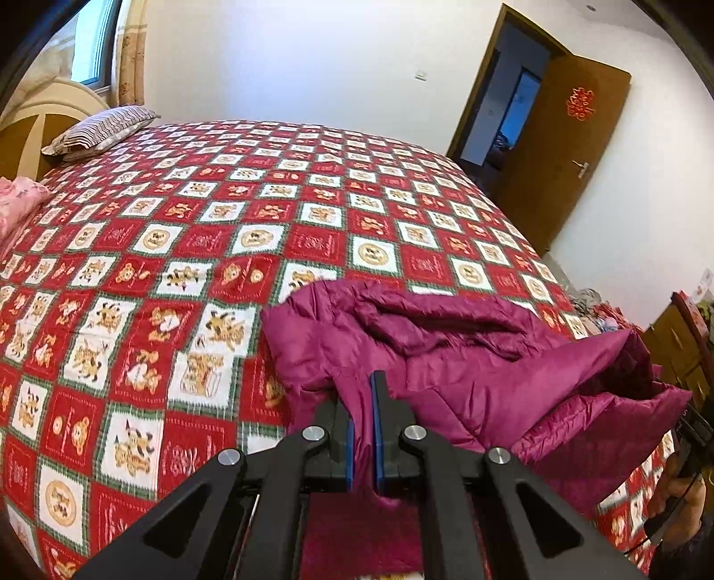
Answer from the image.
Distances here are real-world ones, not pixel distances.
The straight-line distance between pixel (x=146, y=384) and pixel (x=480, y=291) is 521 mm.
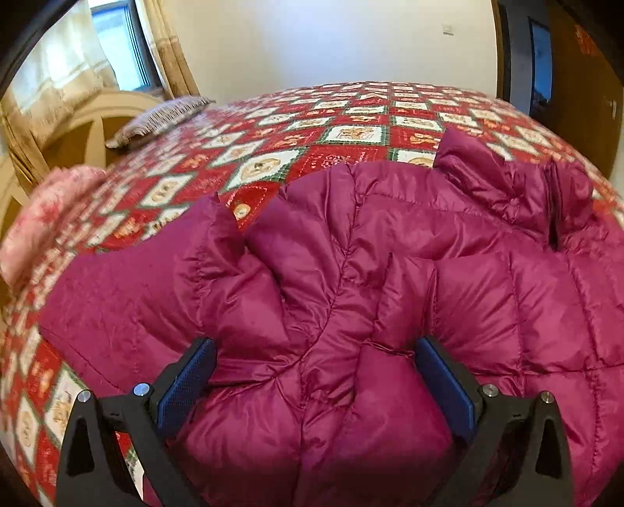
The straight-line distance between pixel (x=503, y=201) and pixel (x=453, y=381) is 151 mm.
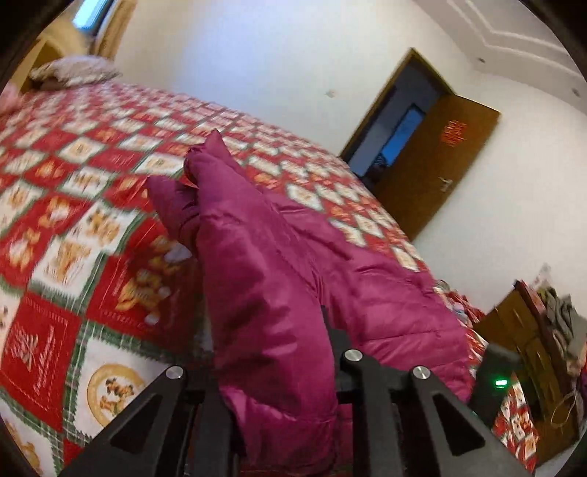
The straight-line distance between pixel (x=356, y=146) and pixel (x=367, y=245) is 3984 mm.
